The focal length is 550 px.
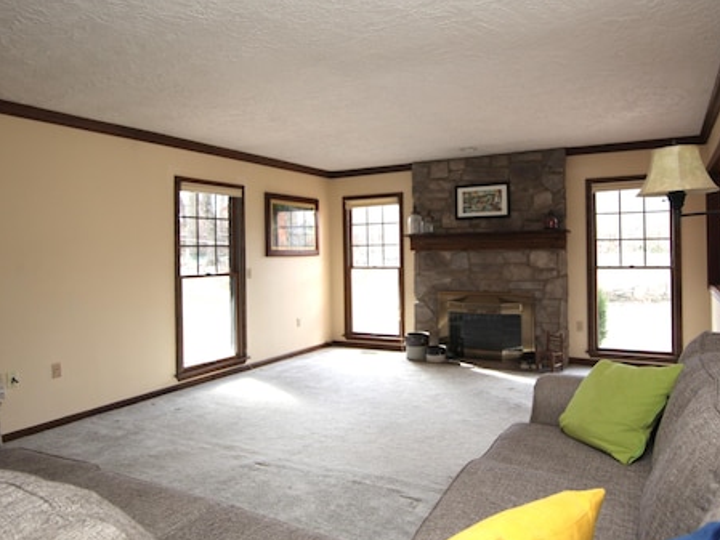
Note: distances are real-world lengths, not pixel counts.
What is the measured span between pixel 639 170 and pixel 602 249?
90cm

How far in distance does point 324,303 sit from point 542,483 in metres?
5.62

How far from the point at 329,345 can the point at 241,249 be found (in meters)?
2.02

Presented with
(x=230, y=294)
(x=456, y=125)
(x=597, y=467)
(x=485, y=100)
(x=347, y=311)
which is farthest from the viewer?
(x=347, y=311)

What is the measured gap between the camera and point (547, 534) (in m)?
0.90

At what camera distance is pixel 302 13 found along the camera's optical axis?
2.49 m

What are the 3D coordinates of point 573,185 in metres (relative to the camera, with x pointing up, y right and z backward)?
(0.93, 2.33, -5.80)

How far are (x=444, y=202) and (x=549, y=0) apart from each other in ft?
13.5

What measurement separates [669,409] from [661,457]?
453 millimetres

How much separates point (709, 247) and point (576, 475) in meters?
3.78

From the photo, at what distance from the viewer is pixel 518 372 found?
5661mm

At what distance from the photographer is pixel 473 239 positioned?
615 centimetres

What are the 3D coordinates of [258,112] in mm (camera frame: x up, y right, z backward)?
(1233, -783, -4295)

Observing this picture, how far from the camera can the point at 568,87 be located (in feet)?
11.8

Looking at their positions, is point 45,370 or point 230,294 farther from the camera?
point 230,294

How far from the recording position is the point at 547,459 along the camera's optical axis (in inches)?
84.2

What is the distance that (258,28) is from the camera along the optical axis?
8.73 feet

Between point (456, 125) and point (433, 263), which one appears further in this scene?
point (433, 263)

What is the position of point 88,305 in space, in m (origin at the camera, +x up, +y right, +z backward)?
(-0.28, -2.17, -4.58)

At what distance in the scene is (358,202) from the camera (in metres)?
7.11

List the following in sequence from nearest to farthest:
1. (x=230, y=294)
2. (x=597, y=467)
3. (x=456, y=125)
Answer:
(x=597, y=467) → (x=456, y=125) → (x=230, y=294)

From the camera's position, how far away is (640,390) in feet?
7.27
